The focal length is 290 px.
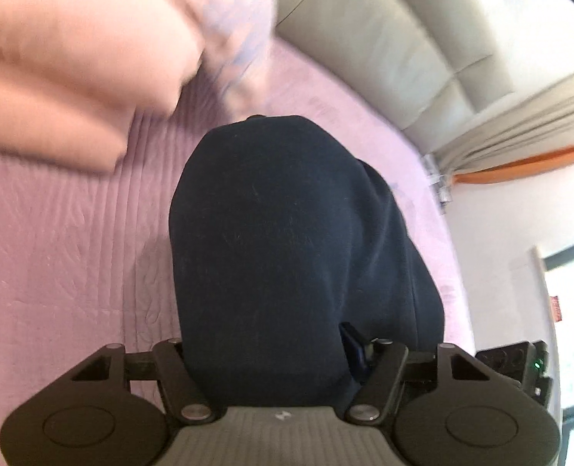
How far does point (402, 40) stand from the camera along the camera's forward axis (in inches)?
25.23

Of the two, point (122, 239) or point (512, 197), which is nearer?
point (122, 239)

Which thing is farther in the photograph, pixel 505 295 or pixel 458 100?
pixel 505 295

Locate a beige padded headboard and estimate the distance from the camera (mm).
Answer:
(379,55), 683 mm

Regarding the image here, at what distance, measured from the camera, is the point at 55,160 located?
17.4cm

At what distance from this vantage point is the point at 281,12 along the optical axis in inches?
21.61

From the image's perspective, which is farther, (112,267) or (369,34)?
(369,34)

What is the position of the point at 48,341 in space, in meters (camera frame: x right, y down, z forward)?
(-0.164, 0.070, 0.133)

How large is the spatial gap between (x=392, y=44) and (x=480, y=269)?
122.1 centimetres

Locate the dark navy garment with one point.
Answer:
(283, 236)

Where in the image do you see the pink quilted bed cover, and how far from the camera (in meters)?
[60, 255], 0.162 meters

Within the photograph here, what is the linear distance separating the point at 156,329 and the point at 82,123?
0.582ft

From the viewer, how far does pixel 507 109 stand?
1099 millimetres

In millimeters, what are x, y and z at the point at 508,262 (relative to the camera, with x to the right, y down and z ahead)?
(1177, 131, 1167)

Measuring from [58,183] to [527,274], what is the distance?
1.699 m

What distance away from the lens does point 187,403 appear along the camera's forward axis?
0.057 meters

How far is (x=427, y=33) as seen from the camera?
2.082ft

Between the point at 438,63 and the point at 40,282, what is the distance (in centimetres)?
105.4

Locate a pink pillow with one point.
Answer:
[64,79]

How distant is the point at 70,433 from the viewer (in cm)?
3.6

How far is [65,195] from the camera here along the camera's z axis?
179 millimetres
